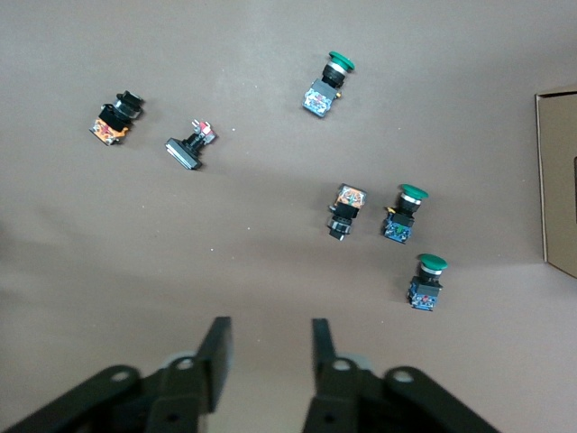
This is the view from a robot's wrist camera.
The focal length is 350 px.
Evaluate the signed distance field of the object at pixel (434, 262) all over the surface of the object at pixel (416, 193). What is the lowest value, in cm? 8.9 cm
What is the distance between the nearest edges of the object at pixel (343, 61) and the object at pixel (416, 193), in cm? 16.7 cm
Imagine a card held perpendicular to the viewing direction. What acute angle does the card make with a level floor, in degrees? 14°
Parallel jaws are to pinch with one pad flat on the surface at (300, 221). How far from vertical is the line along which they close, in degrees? 0°
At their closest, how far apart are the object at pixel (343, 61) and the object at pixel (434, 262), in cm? 27.7 cm
